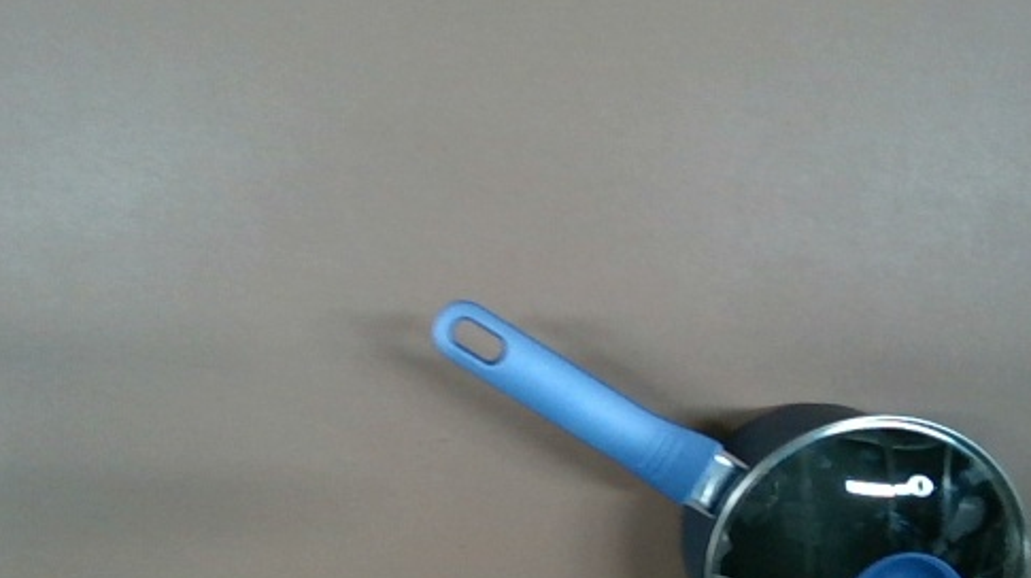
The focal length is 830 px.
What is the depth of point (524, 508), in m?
0.508
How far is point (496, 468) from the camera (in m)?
0.503
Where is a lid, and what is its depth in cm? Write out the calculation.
Position in the image: (868, 551)
Opposite edges: (708, 567), (1025, 567)
Size in pixels = 1025 - 708 = 317 px
Actual size: about 16.6 cm
Distance from the camera = focal length * actual size / size in pixels = 830 * 16.6 / 317 = 43.5 cm
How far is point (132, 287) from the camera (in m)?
0.475
